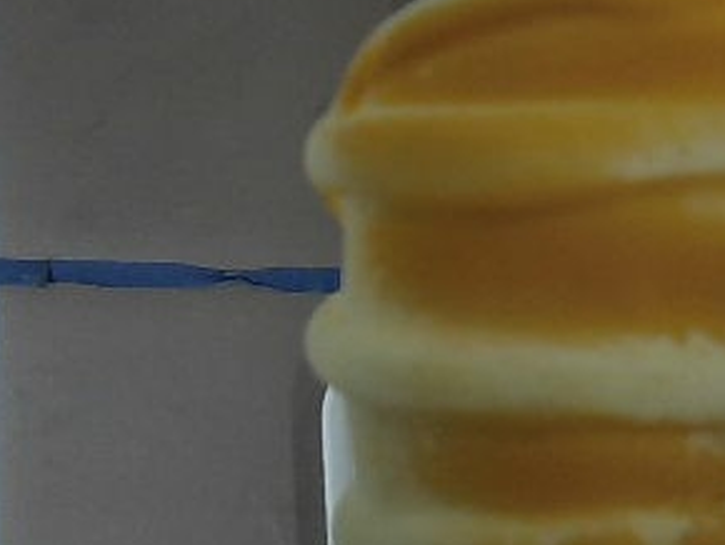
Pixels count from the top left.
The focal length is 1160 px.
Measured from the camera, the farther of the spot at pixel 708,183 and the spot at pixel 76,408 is the spot at pixel 76,408.
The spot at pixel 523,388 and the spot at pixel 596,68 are 3cm apart.
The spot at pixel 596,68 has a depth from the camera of 11cm.
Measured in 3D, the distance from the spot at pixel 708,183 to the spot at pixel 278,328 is 36cm.
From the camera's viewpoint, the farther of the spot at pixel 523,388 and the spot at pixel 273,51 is the spot at pixel 273,51.
